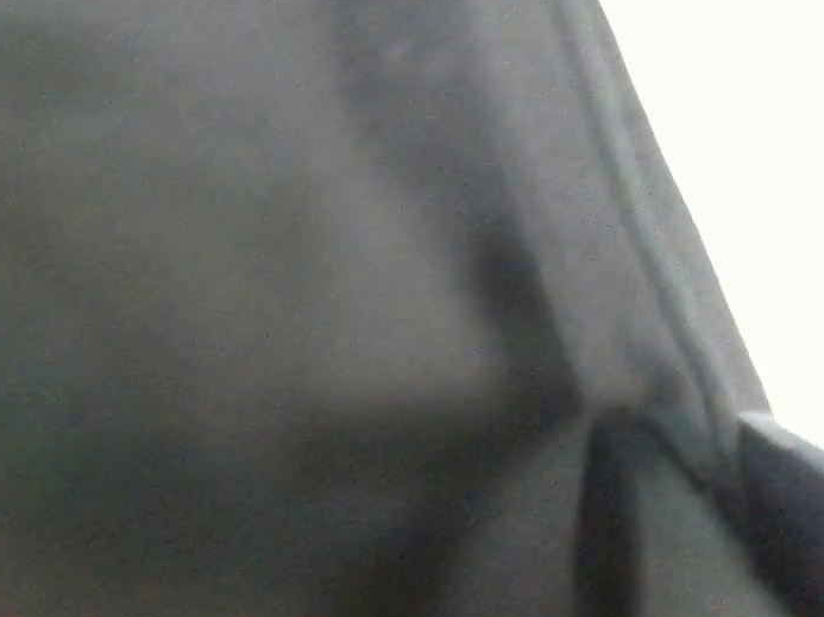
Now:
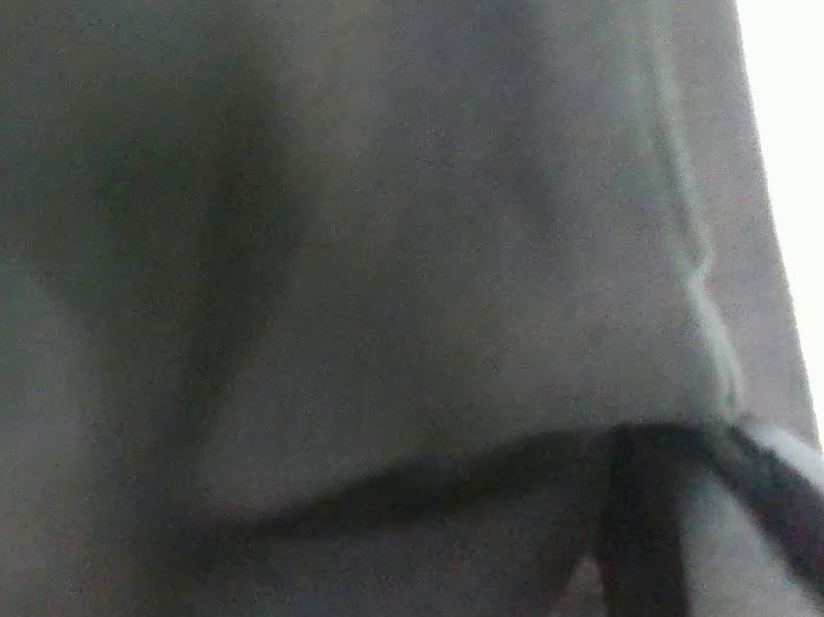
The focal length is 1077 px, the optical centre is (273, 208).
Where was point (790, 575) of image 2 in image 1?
on the gripper
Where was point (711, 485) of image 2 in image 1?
on the gripper
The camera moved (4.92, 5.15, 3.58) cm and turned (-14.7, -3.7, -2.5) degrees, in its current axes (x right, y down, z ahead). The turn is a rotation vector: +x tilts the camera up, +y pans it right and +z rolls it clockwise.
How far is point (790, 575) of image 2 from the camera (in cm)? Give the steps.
Same point in image 1: it moves with the camera, so can't triangulate
Depth: about 8.7 cm
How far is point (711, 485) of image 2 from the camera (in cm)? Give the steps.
Same point in image 1: it moves with the camera, so can't triangulate
Depth: about 10.1 cm
